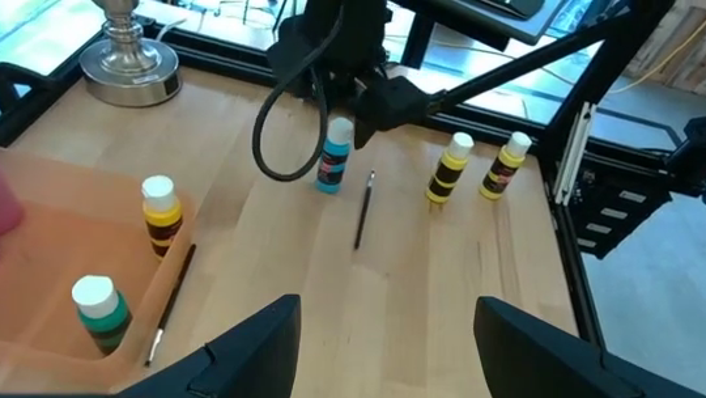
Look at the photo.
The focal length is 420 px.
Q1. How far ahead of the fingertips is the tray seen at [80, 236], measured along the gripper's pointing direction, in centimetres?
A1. 32.3 cm

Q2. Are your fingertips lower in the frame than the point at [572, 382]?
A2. no

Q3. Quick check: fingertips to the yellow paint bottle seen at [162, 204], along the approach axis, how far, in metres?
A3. 0.272 m

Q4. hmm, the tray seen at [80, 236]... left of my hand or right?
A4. left

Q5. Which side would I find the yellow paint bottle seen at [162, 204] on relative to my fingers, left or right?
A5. left

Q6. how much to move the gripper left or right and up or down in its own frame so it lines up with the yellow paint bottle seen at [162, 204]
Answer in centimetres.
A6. left 17.8 cm and down 4.5 cm

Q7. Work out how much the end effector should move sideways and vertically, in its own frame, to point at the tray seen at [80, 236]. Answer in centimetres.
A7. left 29.5 cm and down 9.3 cm

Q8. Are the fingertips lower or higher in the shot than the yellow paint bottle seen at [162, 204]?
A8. lower

